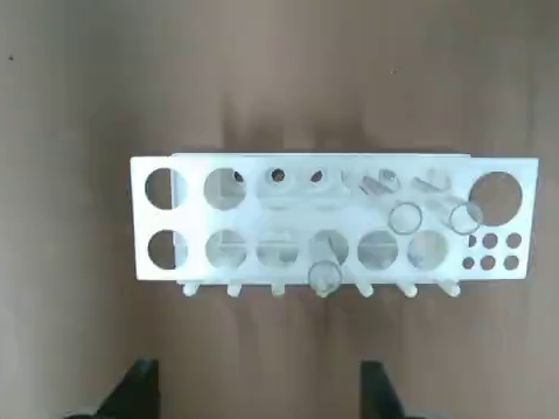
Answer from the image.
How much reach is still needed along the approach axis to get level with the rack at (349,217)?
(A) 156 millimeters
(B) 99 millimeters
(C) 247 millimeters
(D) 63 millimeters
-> (B)
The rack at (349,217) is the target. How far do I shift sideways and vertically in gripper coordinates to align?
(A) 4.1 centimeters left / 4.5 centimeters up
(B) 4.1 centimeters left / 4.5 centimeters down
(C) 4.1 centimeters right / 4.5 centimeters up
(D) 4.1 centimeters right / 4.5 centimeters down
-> (C)
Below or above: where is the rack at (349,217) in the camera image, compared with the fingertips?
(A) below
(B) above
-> (B)
